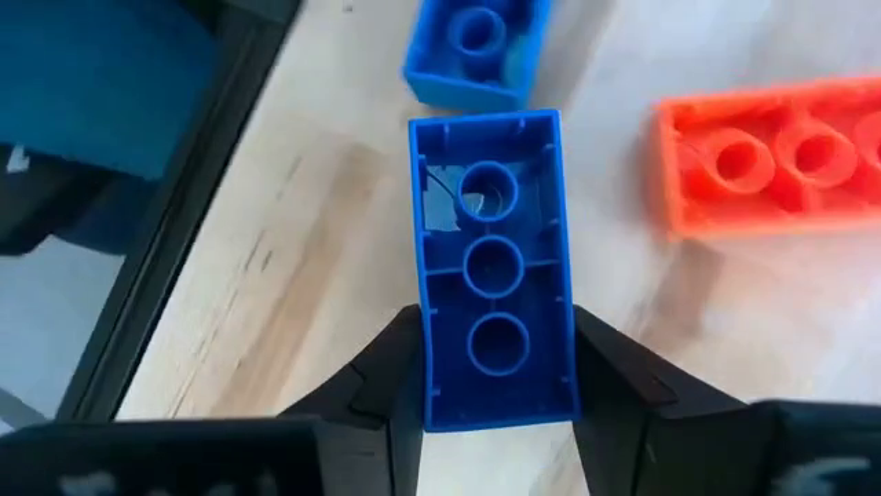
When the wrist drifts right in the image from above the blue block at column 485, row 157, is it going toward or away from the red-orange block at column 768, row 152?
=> toward
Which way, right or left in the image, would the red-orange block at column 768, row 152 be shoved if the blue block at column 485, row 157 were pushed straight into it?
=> right
